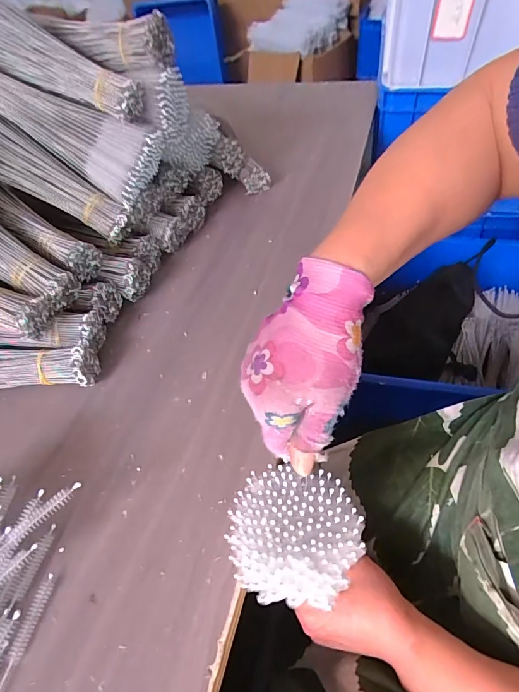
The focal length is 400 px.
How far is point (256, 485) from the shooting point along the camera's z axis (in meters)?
0.292

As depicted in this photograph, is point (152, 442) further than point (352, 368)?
Yes

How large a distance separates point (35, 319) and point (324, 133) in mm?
825

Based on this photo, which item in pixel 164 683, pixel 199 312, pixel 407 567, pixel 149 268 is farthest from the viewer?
pixel 149 268

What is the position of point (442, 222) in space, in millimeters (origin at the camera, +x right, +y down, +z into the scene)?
(126, -82, 281)

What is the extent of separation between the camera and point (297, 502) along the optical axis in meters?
0.277

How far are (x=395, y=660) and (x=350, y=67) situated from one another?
2.574 m

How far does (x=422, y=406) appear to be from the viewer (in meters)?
0.616

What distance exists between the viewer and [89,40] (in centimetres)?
53.5

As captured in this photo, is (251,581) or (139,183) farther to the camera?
(139,183)

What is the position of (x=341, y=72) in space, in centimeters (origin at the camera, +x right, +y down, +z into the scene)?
(43.1, -137.8, 220.9)

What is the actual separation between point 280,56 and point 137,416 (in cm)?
218.6

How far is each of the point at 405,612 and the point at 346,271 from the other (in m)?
0.255

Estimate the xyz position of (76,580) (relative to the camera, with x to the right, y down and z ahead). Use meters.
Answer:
(-0.139, 0.180, 0.296)

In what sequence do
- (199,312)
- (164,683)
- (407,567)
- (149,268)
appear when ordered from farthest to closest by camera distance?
(149,268)
(199,312)
(407,567)
(164,683)

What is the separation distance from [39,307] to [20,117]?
9.83 inches

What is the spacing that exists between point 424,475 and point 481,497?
0.073m

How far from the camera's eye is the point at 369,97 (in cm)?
95.3

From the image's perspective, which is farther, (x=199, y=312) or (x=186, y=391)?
(x=199, y=312)

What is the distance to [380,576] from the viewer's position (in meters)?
0.302

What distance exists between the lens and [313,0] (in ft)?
6.445

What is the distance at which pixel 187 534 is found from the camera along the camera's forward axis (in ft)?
1.023

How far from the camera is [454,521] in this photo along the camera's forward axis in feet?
1.147
